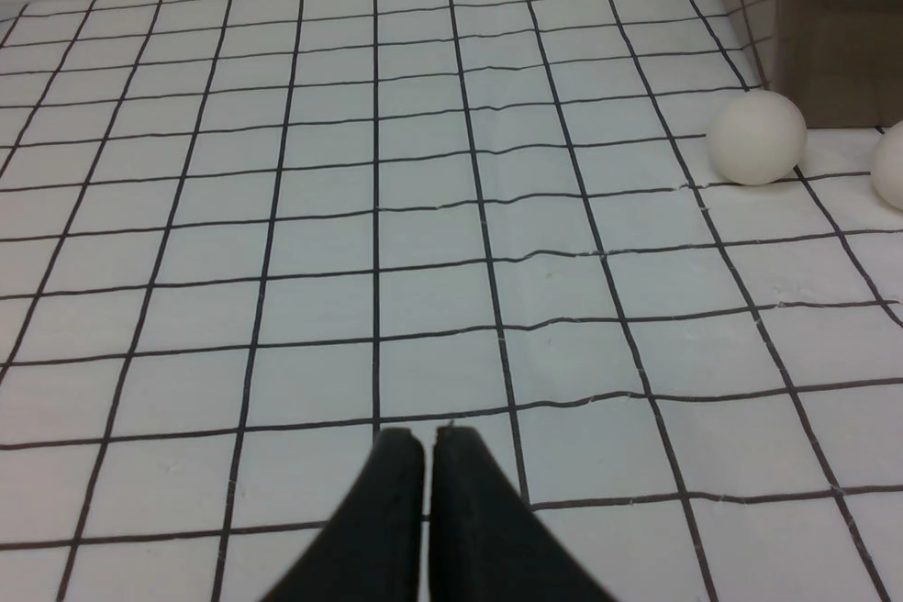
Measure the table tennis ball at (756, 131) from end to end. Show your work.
Physical span ≈ 4.1 cm
Endpoints: (756, 91), (756, 183)
Span in pixels = 183 - 91 = 92 px
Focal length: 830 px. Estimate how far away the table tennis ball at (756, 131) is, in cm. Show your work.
Distance = focal length · physical span / span in pixels = 830 · 4.1 / 92 = 37.0 cm
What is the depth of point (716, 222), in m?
0.356
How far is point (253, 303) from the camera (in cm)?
34.0
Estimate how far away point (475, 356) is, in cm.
31.0
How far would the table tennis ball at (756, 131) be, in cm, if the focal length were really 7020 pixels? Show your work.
Distance = focal length · physical span / span in pixels = 7020 · 4.1 / 92 = 312.8 cm
